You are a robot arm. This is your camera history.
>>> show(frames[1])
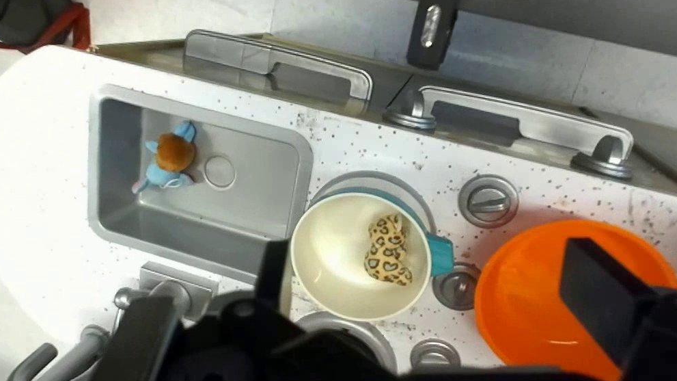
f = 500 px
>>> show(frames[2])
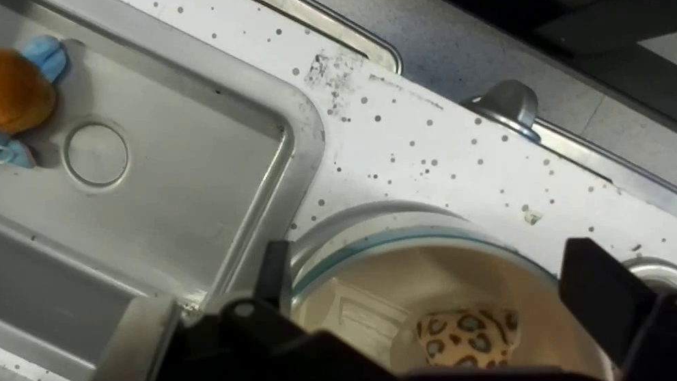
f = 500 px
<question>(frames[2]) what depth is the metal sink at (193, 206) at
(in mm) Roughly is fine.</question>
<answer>298</answer>
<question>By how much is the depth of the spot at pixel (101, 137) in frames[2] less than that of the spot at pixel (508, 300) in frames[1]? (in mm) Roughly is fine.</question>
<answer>154</answer>
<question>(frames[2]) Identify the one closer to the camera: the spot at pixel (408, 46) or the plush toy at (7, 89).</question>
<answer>plush toy at (7, 89)</answer>
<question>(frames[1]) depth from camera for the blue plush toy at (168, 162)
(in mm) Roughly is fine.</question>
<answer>559</answer>
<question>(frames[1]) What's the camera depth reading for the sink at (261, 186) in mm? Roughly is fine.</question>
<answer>587</answer>
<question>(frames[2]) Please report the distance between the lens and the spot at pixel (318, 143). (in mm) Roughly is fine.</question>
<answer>228</answer>
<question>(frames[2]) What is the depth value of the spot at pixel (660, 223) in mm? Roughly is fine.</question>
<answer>227</answer>
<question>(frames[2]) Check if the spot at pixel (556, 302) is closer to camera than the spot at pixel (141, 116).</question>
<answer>Yes</answer>
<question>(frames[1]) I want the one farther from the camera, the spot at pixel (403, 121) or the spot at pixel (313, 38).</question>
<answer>spot at pixel (313, 38)</answer>
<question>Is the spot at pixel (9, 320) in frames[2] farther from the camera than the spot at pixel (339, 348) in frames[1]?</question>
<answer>Yes</answer>
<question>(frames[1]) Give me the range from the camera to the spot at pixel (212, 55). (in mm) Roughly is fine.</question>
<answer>597</answer>
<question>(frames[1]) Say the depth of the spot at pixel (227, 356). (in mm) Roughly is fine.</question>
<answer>109</answer>
